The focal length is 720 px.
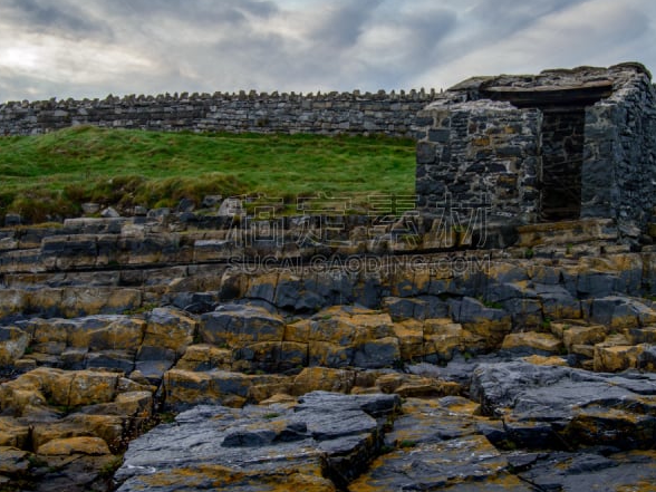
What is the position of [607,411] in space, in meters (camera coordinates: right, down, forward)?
(3.02, 1.79, 7.71)

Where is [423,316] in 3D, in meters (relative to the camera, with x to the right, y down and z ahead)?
(1.69, 1.25, 12.76)

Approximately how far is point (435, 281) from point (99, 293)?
6298 mm

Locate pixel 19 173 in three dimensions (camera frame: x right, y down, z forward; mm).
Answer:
(-11012, -2597, 26250)

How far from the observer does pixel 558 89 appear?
16571 mm

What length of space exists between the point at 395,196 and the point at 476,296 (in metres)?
6.57

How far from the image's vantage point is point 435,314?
1278 centimetres

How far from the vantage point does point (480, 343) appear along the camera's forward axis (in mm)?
12074

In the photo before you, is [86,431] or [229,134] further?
[229,134]

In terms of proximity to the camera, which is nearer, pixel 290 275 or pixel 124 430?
pixel 124 430

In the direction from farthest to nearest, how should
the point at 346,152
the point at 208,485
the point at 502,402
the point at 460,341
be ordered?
the point at 346,152, the point at 460,341, the point at 502,402, the point at 208,485

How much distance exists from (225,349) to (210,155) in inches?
689

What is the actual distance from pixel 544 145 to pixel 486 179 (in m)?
2.73

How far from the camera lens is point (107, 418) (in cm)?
978

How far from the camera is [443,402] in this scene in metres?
9.57

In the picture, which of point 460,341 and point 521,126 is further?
point 521,126

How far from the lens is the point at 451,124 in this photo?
16.6 meters

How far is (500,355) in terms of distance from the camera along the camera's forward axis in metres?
11.6

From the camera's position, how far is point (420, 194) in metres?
16.8

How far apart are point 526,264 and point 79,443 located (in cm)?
811

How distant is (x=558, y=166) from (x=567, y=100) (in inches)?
73.1

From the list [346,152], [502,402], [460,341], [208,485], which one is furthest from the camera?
[346,152]

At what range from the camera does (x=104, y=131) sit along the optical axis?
31.7 m
